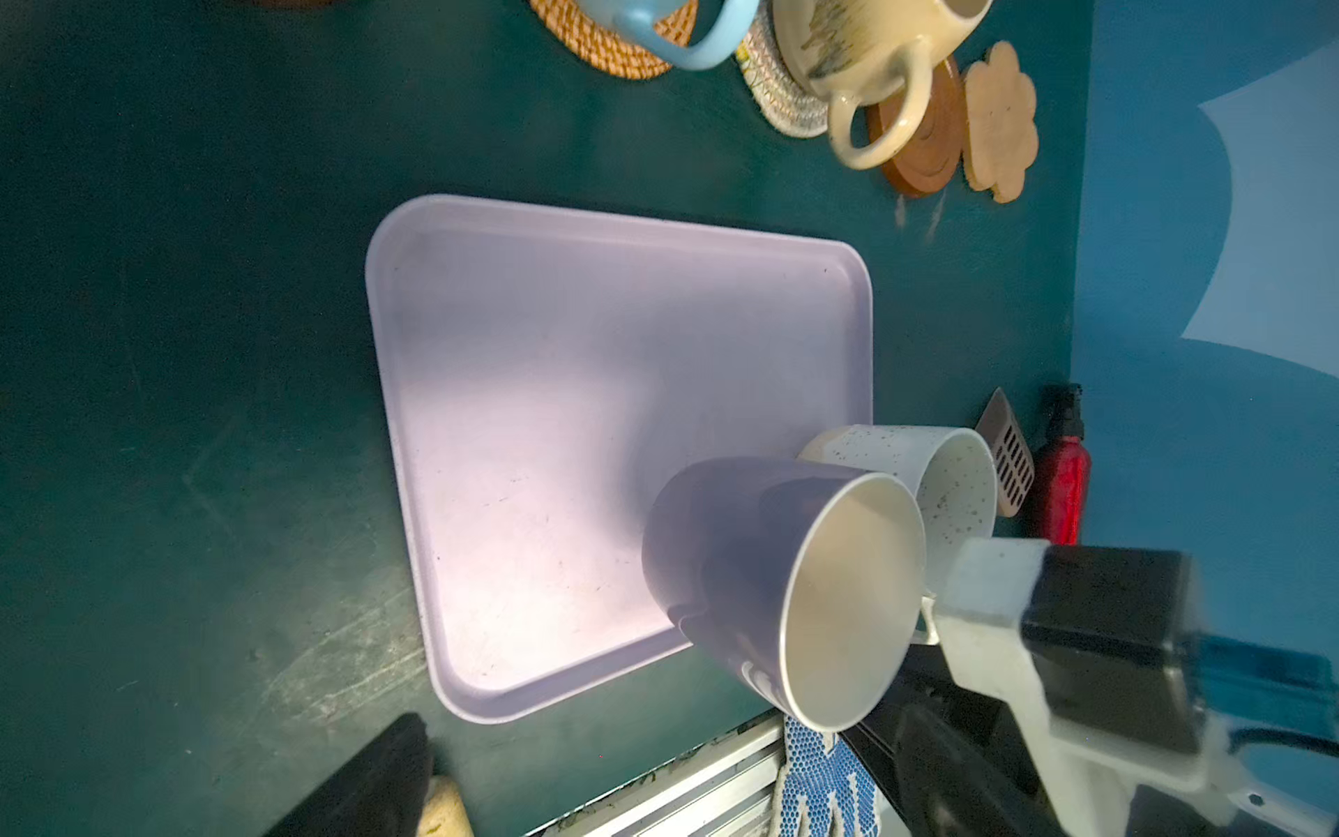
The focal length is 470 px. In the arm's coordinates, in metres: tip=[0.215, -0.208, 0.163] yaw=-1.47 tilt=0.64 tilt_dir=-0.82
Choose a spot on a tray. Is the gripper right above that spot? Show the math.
Tray: pixel (597, 350)
Where the gripper would land: (493, 548)
Gap right in the image: about 0.054 m
Gap up in the image: about 0.090 m
Image right, in the arm's axes = (cos(yaw), sin(yaw)) = (cos(-1.47), sin(-1.47)) = (0.101, -0.995)
Image up, in the arm's axes = (-sin(yaw), cos(yaw)) = (0.995, 0.101)
Move = gap right * image right + gap up * image up = 0.054 * (0.101, -0.995) + 0.090 * (0.995, 0.101) = (0.095, -0.045) m
New position = tip + move = (0.215, -0.208) + (0.095, -0.045) = (0.310, -0.253) m
Length of the move = sqrt(0.095^2 + (-0.045)^2) = 0.105 m
Lined up (within 0.02 m)? 0.105 >= 0.02, so no
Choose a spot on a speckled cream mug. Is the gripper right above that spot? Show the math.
Speckled cream mug: pixel (959, 472)
Where the gripper would land: (493, 548)
Gap right in the image: about 0.257 m
Gap up in the image: about 0.026 m
Image right, in the arm's axes = (cos(yaw), sin(yaw)) = (cos(-1.47), sin(-1.47)) = (0.101, -0.995)
Image up, in the arm's axes = (-sin(yaw), cos(yaw)) = (0.995, 0.101)
Move = gap right * image right + gap up * image up = 0.257 * (0.101, -0.995) + 0.026 * (0.995, 0.101) = (0.052, -0.253) m
New position = tip + move = (0.215, -0.208) + (0.052, -0.253) = (0.267, -0.461) m
Length of the move = sqrt(0.052^2 + (-0.253)^2) = 0.258 m
Lined up (within 0.02 m)? 0.258 >= 0.02, so no
